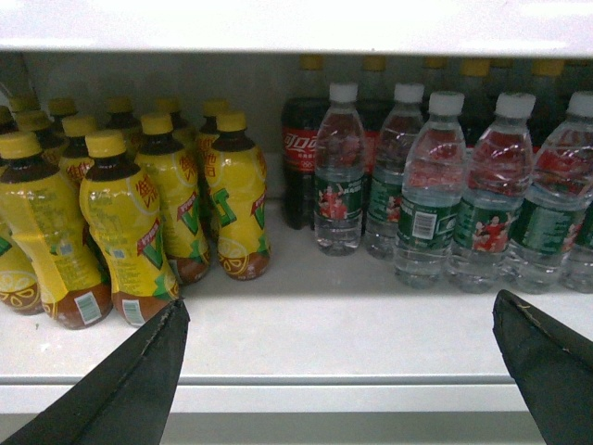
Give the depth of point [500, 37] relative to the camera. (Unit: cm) I'd estimate 19.2 centimetres.
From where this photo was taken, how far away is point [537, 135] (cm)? Somewhere near 39.3 centimetres.
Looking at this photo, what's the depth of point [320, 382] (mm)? The camera is 348 millimetres from point [320, 382].
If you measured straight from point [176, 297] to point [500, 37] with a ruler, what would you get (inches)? Just about 14.3 inches.
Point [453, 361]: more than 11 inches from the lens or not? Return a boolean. True
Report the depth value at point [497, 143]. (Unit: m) Approximately 0.364 metres.
